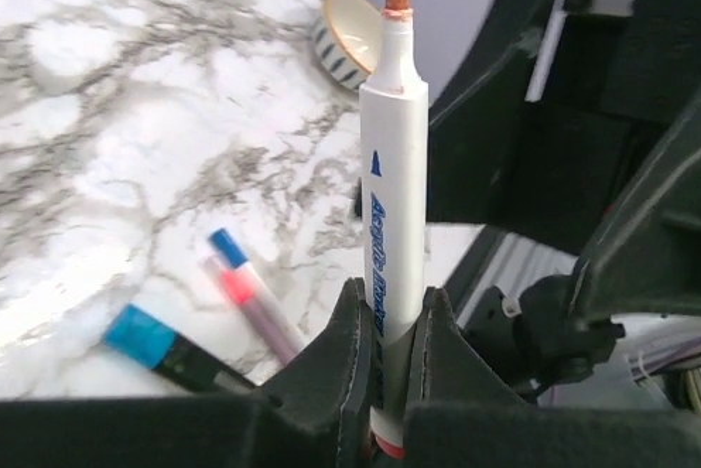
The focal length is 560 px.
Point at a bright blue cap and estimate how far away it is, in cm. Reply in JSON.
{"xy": [134, 334], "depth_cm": 31.8}
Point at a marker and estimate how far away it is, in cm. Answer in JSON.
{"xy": [392, 94], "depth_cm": 9.4}
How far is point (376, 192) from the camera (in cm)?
10.3
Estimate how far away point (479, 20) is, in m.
0.702
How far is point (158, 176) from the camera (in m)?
0.390
